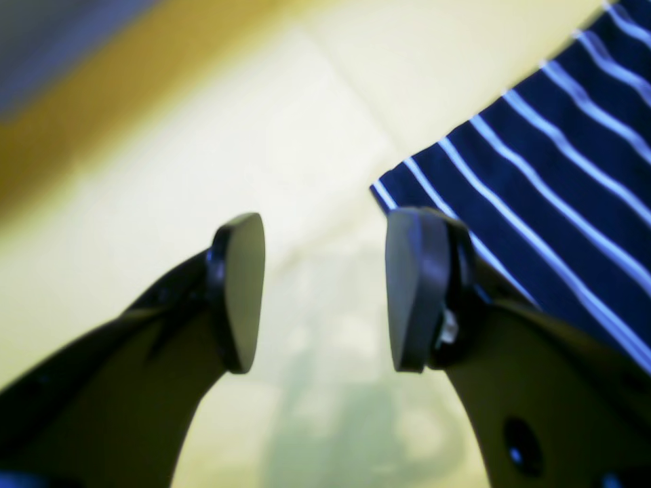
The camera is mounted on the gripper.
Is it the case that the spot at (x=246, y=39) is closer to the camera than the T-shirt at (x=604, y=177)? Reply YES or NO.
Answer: NO
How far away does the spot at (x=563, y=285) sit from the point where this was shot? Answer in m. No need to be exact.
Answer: around 0.21 m
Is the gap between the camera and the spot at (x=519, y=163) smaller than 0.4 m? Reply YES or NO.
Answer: YES
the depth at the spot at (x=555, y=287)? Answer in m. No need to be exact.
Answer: around 0.21 m
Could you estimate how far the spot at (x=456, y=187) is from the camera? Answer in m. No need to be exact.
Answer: around 0.23 m
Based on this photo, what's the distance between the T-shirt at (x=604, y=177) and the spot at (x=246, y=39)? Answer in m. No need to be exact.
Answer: around 0.27 m
